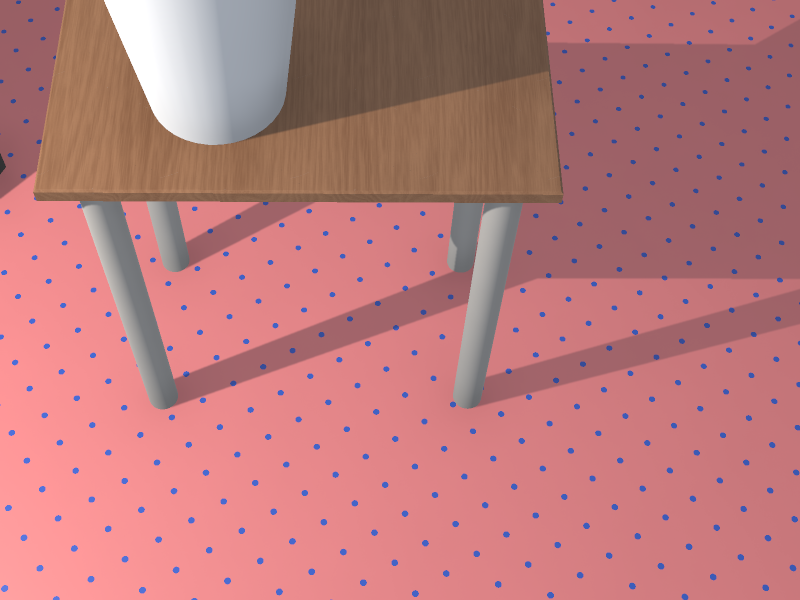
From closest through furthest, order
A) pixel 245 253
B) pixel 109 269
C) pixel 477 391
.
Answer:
pixel 109 269 < pixel 477 391 < pixel 245 253

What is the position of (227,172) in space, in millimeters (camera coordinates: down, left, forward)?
(-52, 71, 484)

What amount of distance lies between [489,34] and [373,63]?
0.055 metres

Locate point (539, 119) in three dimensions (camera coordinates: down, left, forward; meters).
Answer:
(-0.077, -0.059, 0.503)

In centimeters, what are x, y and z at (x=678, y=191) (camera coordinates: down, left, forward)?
(-6.9, -17.8, 75.3)

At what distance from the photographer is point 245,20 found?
422 millimetres

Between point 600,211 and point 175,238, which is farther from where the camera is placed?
point 600,211

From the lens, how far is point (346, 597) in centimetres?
61.5

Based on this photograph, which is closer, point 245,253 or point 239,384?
point 239,384

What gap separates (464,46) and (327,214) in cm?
23.3

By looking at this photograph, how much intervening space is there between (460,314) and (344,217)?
0.098 meters

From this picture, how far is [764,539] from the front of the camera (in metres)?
0.638

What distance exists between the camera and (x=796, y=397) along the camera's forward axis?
682mm

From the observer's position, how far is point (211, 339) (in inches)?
27.11

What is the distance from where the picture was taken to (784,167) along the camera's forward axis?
0.765 metres

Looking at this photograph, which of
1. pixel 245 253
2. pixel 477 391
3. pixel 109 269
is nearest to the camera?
pixel 109 269

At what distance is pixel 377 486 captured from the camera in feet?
2.121

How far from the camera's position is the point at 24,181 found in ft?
2.429

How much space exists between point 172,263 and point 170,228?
3.7cm

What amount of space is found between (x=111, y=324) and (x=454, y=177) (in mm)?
288

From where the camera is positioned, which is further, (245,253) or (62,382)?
(245,253)

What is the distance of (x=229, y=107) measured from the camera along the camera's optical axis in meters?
0.467

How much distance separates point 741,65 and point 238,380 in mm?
408
